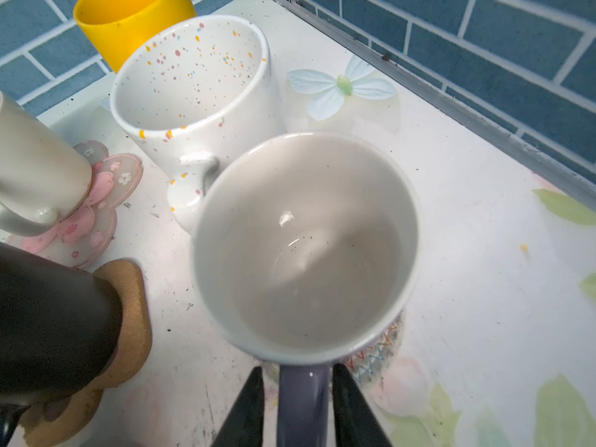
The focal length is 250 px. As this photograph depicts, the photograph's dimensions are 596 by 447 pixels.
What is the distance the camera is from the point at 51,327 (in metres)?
0.133

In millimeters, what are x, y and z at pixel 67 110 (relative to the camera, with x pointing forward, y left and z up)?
(331, 306, 140)

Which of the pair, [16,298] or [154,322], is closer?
[16,298]

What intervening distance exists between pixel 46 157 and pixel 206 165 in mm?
193

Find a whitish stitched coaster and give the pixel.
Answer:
(377, 348)

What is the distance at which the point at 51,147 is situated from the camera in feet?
0.703

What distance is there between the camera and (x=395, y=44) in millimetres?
326

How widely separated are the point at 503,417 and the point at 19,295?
10.00 inches

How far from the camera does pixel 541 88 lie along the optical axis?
8.81 inches

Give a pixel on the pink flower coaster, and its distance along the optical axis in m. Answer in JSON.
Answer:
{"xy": [98, 216], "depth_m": 0.234}

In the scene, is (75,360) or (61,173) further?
(61,173)

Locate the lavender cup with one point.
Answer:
(303, 240)

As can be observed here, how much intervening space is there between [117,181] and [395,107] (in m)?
0.281

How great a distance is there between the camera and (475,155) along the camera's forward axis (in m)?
0.204

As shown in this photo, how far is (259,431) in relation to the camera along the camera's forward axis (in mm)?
81

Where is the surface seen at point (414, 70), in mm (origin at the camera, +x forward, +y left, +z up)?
(323, -146, 178)

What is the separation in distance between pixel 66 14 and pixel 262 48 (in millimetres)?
373

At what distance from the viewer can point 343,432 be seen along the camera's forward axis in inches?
2.83

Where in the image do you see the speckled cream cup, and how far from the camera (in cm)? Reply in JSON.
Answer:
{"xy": [196, 89], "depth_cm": 18.4}

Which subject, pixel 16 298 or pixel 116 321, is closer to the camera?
pixel 16 298

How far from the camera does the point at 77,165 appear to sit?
235 mm
